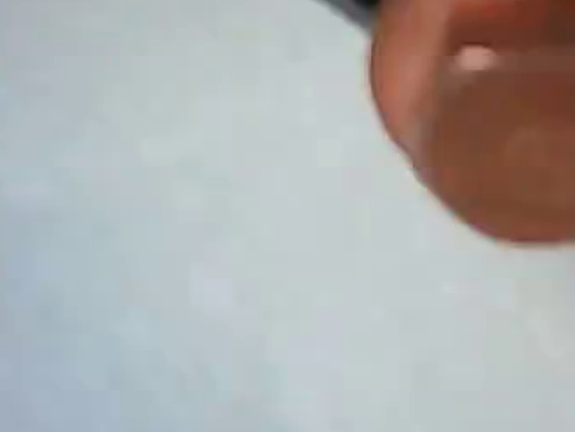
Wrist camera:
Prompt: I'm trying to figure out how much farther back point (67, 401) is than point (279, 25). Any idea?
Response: 36mm

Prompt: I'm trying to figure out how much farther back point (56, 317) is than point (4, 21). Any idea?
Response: 27mm

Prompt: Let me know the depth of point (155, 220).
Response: 144mm

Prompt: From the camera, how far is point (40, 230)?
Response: 145mm

